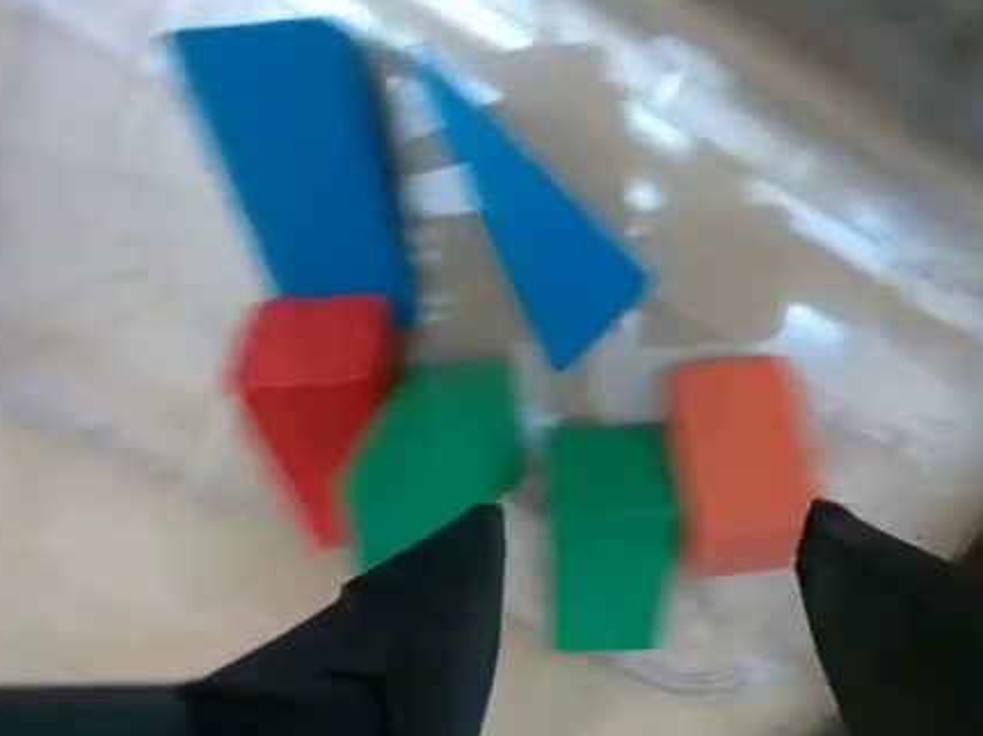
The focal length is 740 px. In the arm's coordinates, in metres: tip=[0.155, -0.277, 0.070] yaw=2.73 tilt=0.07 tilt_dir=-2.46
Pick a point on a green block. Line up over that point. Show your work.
Green block: pixel (611, 483)
Spot straight below the gripper: (621, 385)
Offset right in the image ≈ -0.004 m
Offset up in the image ≈ -0.017 m
Image right, in the arm's axes = (cos(yaw), sin(yaw)) = (cos(2.73), sin(2.73)) = (-0.916, 0.400)
Image up, in the arm's axes = (-sin(yaw), cos(yaw)) = (-0.400, -0.916)
Move = offset right · image right + offset up · image up = -0.004 · (-0.916, 0.400) + (-0.017) · (-0.400, -0.916) = (0.010, 0.014) m
Target = tip + move = (0.155, -0.277) + (0.010, 0.014) = (0.165, -0.263) m
Length of the move = √(0.010² + 0.014²) = 0.017 m
Lined up already (within 0.02 m)? 0.017 < 0.02, so yes
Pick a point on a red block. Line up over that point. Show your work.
Red block: pixel (316, 369)
Spot straight below the gripper: (621, 385)
Offset right in the image ≈ -0.065 m
Offset up in the image ≈ 0.012 m
Image right, in the arm's axes = (cos(yaw), sin(yaw)) = (cos(2.73), sin(2.73)) = (-0.916, 0.400)
Image up, in the arm's axes = (-sin(yaw), cos(yaw)) = (-0.400, -0.916)
Move = offset right · image right + offset up · image up = -0.065 · (-0.916, 0.400) + 0.012 · (-0.400, -0.916) = (0.055, -0.037) m
Target = tip + move = (0.155, -0.277) + (0.055, -0.037) = (0.210, -0.314) m
Length of the move = √(0.055² + (-0.037)²) = 0.066 m
Lined up already (within 0.02 m)? 0.066 ≥ 0.02, so no
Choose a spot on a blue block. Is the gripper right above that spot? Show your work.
Blue block: pixel (280, 78)
Spot straight below the gripper: (621, 385)
Offset right in the image ≈ -0.065 m
Offset up in the image ≈ 0.067 m
Image right, in the arm's axes = (cos(yaw), sin(yaw)) = (cos(2.73), sin(2.73)) = (-0.916, 0.400)
Image up, in the arm's axes = (-sin(yaw), cos(yaw)) = (-0.400, -0.916)
Move = offset right · image right + offset up · image up = -0.065 · (-0.916, 0.400) + 0.067 · (-0.400, -0.916) = (0.033, -0.087) m
Target = tip + move = (0.155, -0.277) + (0.033, -0.087) = (0.188, -0.364) m
Length of the move = √(0.033² + (-0.087)²) = 0.093 m
Lined up (within 0.02 m)? 0.093 ≥ 0.02, so no
